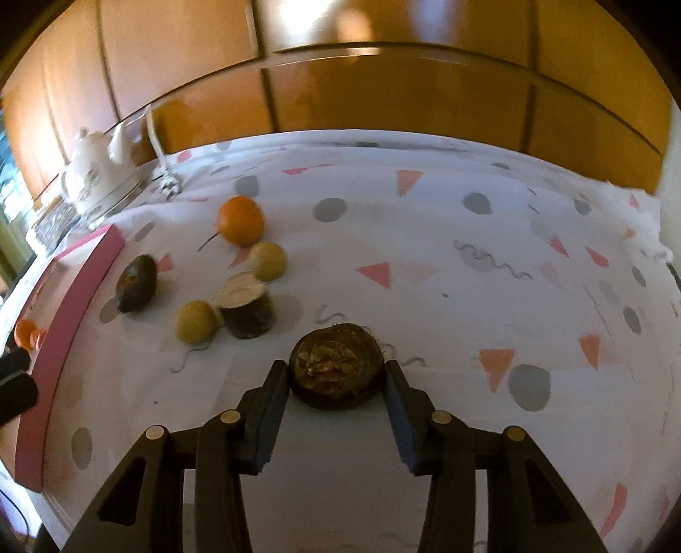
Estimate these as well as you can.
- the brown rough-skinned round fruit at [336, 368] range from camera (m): 0.105
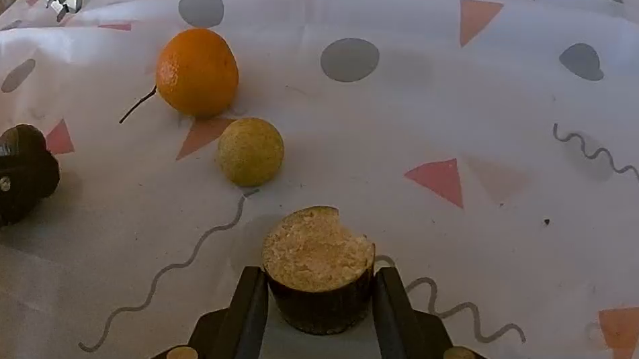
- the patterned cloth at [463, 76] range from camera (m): 0.200
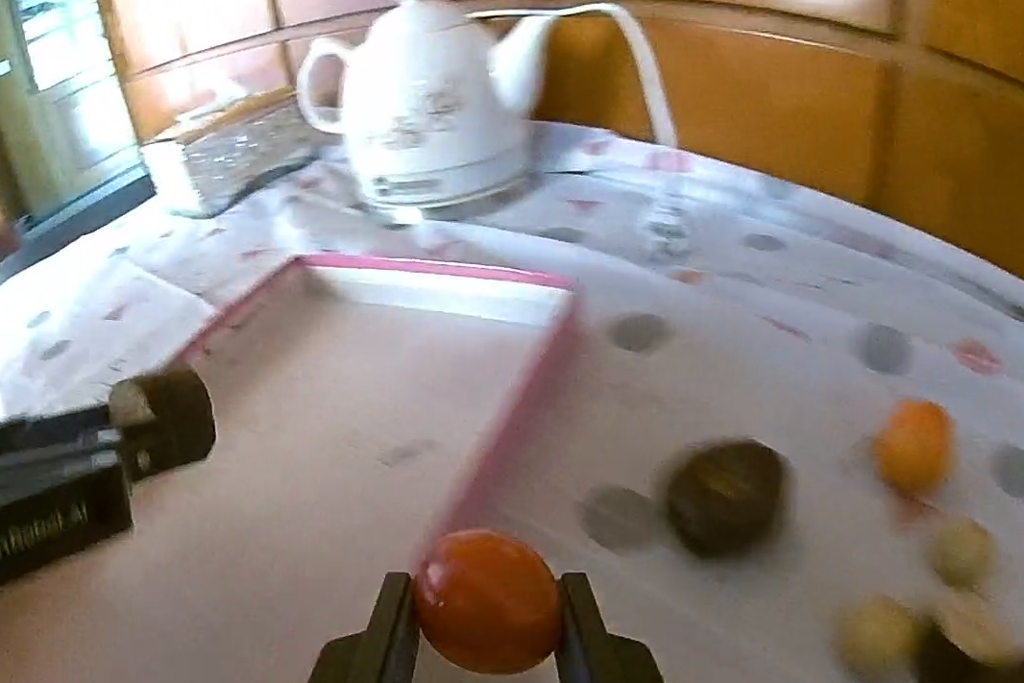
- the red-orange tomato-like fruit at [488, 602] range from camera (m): 0.106
